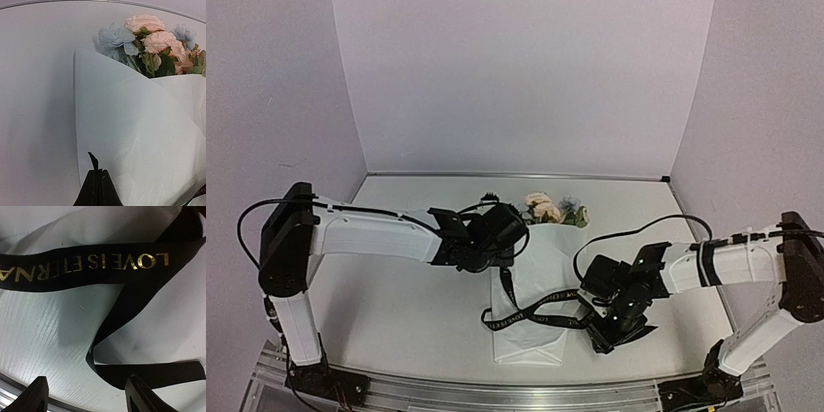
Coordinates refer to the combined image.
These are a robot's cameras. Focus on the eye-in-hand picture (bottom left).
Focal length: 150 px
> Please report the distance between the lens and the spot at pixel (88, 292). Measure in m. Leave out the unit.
0.096
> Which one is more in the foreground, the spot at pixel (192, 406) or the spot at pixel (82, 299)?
spot at pixel (82, 299)
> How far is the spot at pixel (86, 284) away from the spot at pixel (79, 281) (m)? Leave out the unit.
0.007
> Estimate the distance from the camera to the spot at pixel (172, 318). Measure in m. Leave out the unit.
0.108
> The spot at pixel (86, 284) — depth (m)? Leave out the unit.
0.088
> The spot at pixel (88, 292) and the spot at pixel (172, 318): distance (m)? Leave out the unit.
0.067
